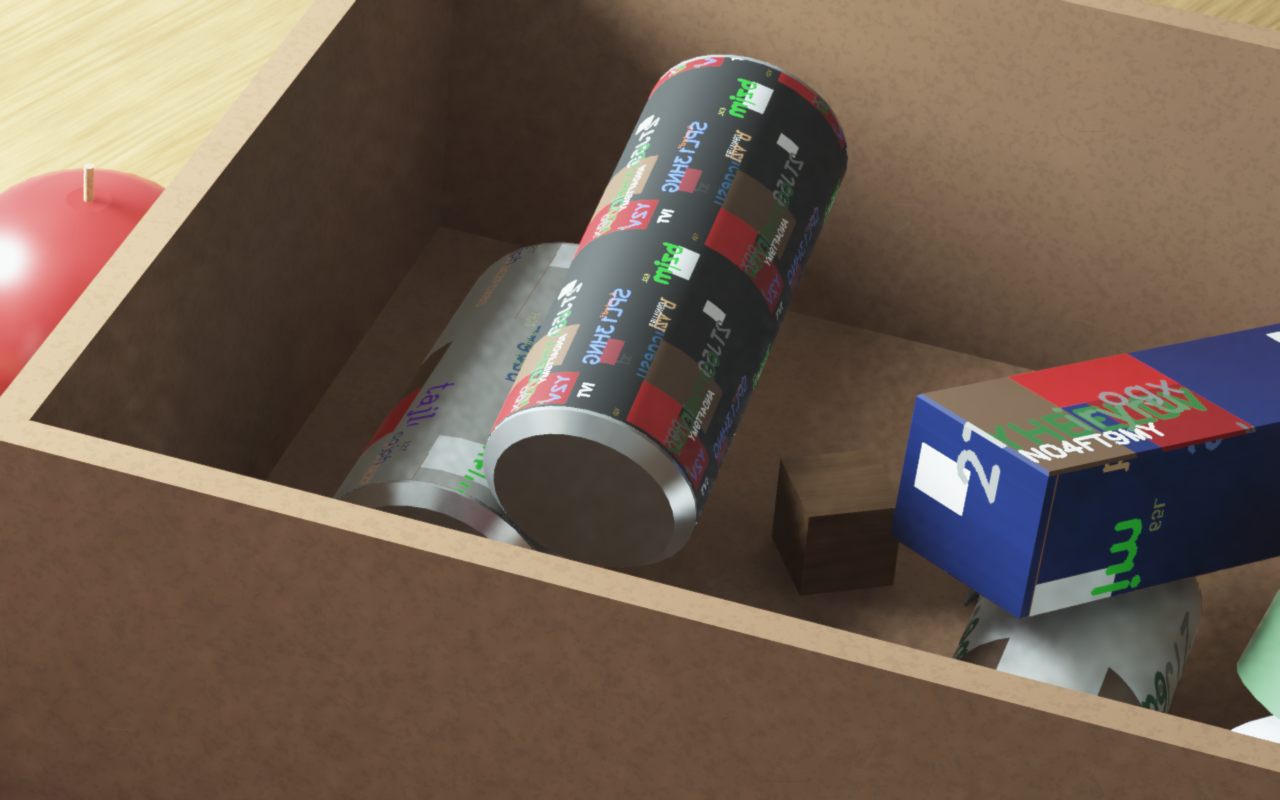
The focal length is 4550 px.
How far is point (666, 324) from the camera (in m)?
1.072
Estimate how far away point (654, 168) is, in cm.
110.9
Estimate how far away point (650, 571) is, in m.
1.176
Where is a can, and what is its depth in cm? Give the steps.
Location: (667, 313)
Opposite edges: (568, 268), (768, 353)
Size in the image = √((768 - 568)² + (353 - 268)²) = 217 px
True size ≈ 5.2 cm
Depth = focal length × true size / size in the image = 4550 × 5.2 / 217 = 109.0 cm
